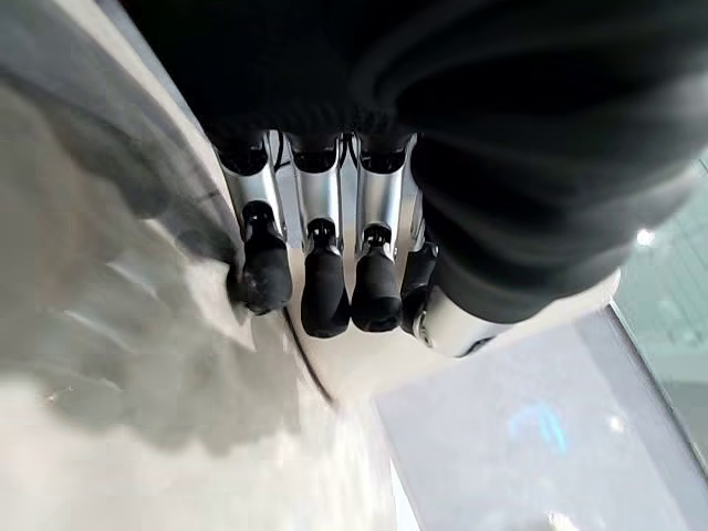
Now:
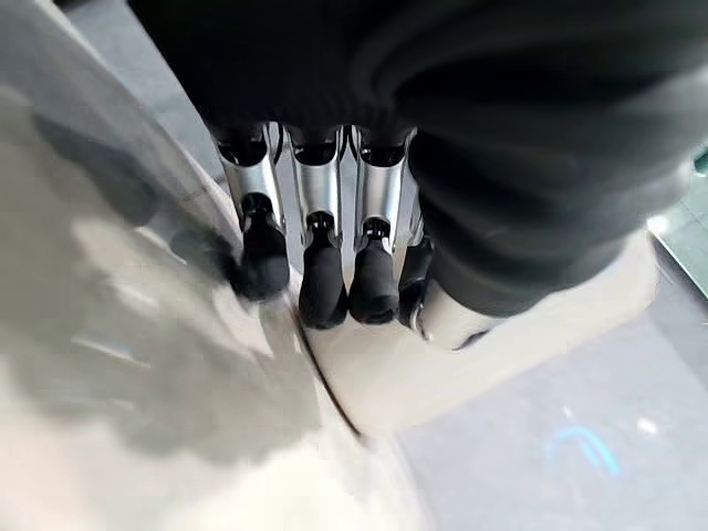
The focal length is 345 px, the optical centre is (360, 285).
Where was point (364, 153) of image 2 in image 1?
on the gripper
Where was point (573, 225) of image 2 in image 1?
on the gripper
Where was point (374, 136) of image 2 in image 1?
on the gripper
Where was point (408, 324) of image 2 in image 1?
on the gripper
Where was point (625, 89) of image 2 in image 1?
on the gripper
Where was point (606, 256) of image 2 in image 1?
on the gripper
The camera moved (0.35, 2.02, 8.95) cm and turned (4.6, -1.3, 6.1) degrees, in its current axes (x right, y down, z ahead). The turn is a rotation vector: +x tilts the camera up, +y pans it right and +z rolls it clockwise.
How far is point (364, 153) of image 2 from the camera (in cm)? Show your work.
Same point in image 1: it moves with the camera, so can't triangulate
Depth ≈ 12.0 cm
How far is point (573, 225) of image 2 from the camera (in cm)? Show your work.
Same point in image 1: it moves with the camera, so can't triangulate
Depth ≈ 5.7 cm
